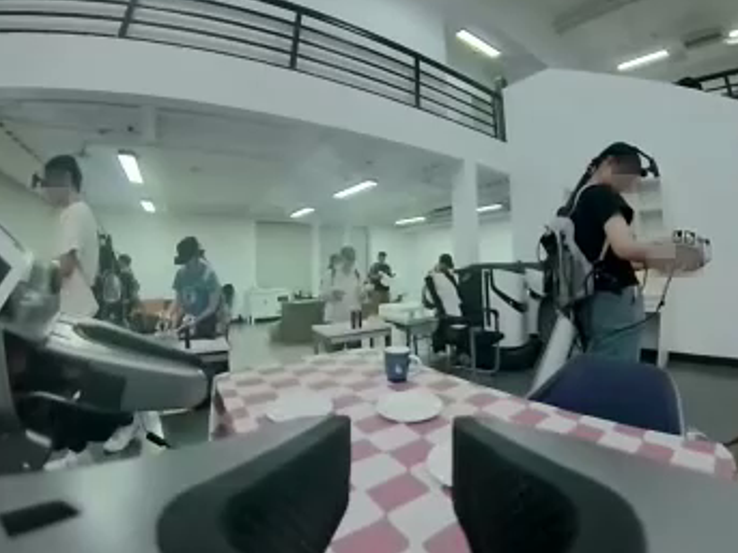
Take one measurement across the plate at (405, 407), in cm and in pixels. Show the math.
Actual size ≈ 14.9 cm
Edge pixels: (377, 406), (442, 406)
Size in the image = 442 - 377 = 65 px
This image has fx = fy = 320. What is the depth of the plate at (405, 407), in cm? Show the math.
Distance = focal length * actual size / size in the image = 320 * 14.9 / 65 = 73.4 cm
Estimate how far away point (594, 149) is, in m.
3.274
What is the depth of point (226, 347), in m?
2.349
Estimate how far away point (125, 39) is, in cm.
176.6
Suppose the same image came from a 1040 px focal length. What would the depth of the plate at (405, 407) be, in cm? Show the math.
Distance = focal length * actual size / size in the image = 1040 * 14.9 / 65 = 238.4 cm
